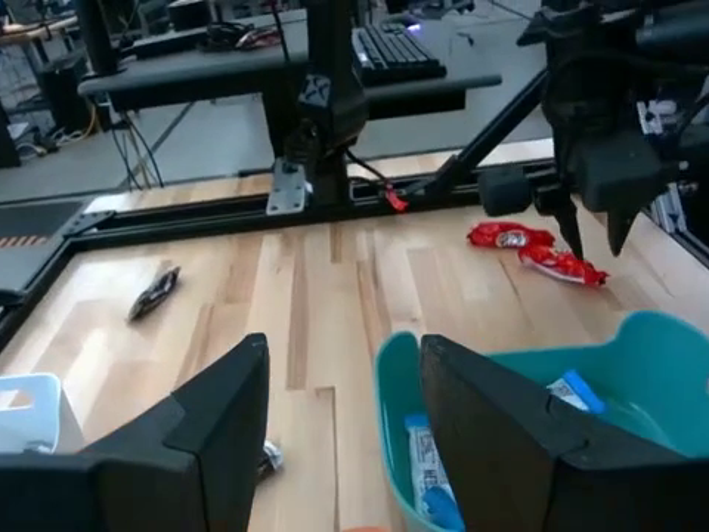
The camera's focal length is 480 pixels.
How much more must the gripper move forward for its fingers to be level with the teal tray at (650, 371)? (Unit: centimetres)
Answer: 18.3
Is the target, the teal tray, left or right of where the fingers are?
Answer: right
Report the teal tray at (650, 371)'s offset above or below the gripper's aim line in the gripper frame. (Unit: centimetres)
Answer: down by 11.8
